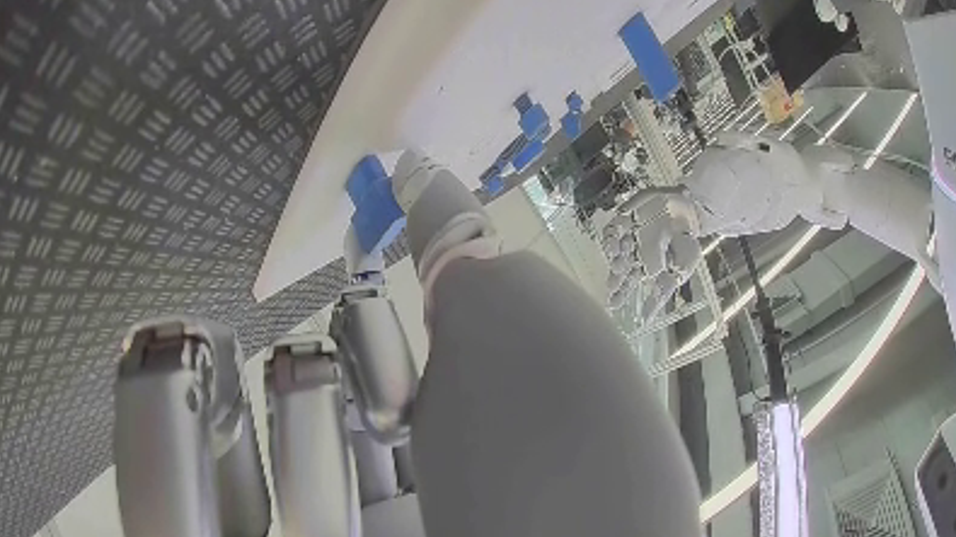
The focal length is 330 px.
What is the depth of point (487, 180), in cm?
30.2
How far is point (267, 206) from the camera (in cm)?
10.5
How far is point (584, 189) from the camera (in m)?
1.977
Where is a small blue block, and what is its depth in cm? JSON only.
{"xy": [378, 218], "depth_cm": 11.1}
